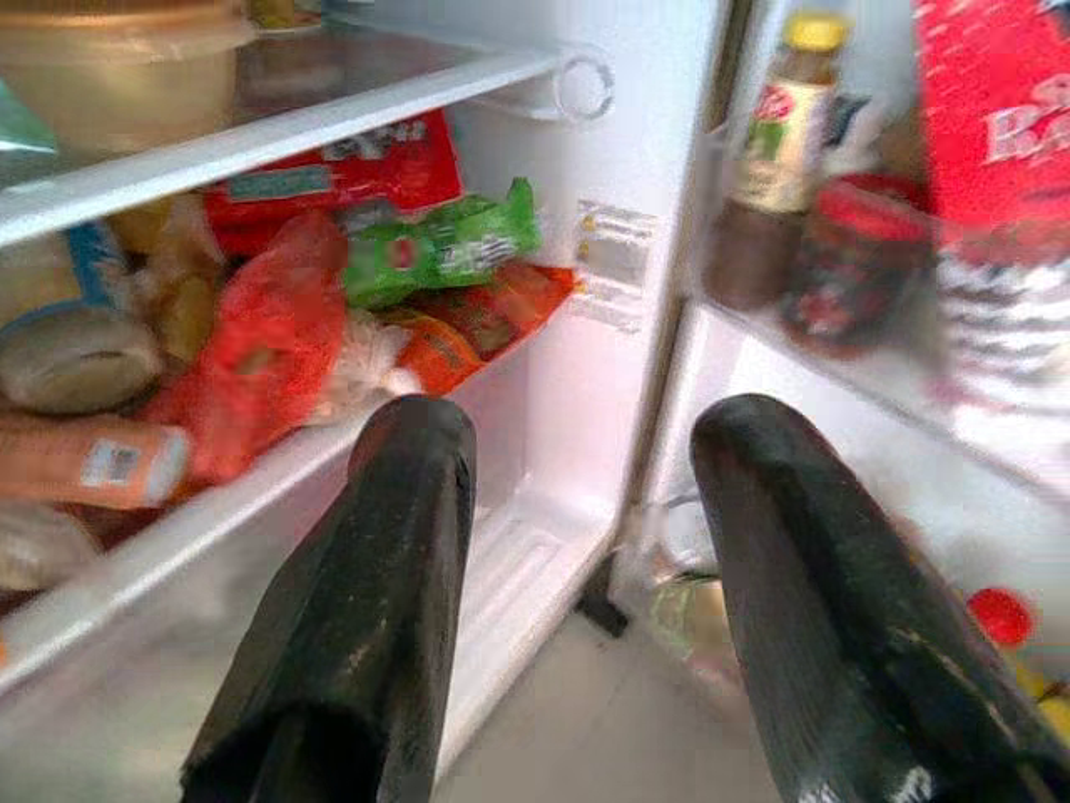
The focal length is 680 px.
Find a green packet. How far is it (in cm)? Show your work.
Position in the image: (443, 241)
Edge pixels: (343, 275), (535, 221)
Apparent size = sqrt((535 - 343)^2 + (275 - 221)^2) = 199 px
Physical size: about 15.2 cm
Depth = focal length * physical size / apparent size = 680 * 15.2 / 199 = 51.9 cm
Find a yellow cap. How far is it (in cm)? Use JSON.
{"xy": [816, 30], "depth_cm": 37.4}
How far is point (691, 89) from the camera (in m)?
0.495
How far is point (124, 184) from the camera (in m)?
0.296
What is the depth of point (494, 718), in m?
0.688
